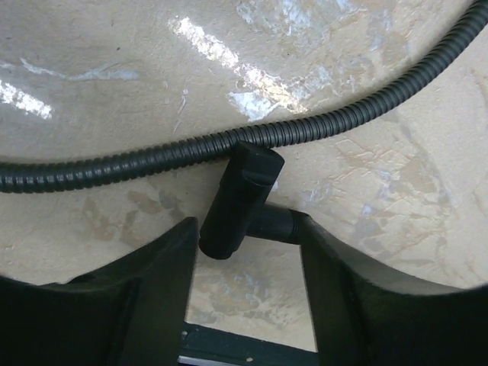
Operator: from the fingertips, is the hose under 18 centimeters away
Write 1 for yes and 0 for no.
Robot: 1
